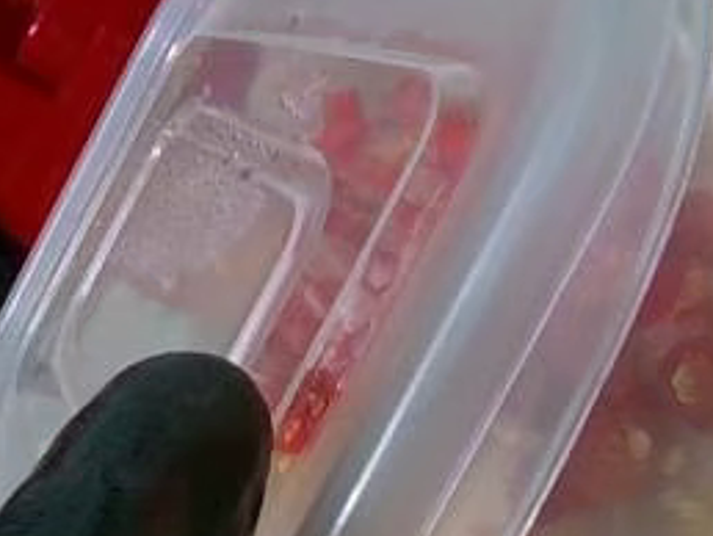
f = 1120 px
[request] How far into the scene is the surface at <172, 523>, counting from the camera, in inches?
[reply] 3.2 inches.
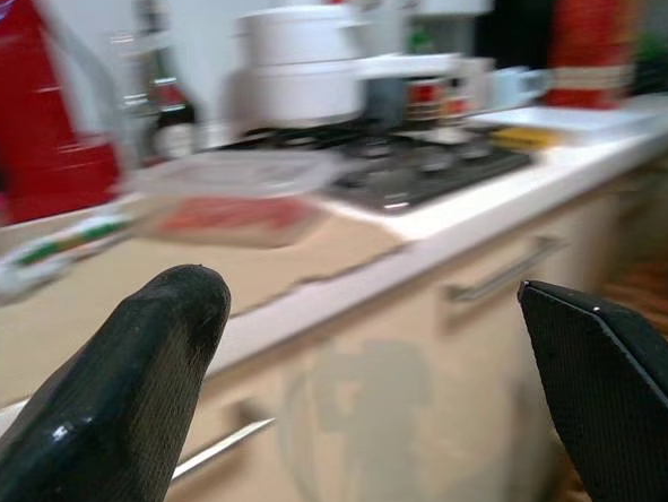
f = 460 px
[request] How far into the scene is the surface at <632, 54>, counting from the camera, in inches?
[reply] 36.5 inches.
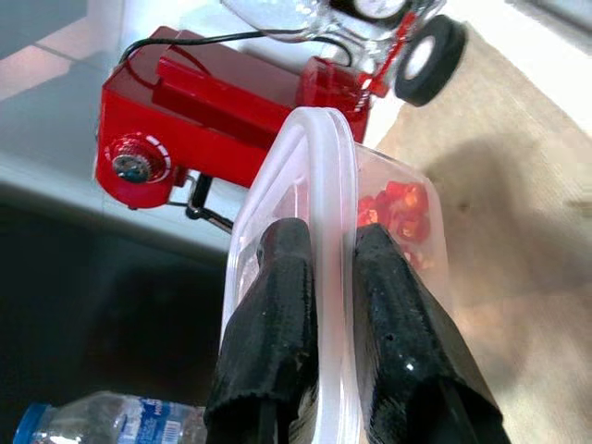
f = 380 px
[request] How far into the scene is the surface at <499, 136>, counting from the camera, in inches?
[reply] 8.3 inches.
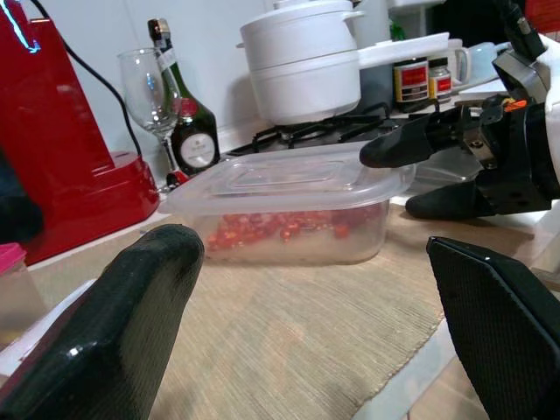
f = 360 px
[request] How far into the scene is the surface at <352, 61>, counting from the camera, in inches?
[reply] 22.4 inches.
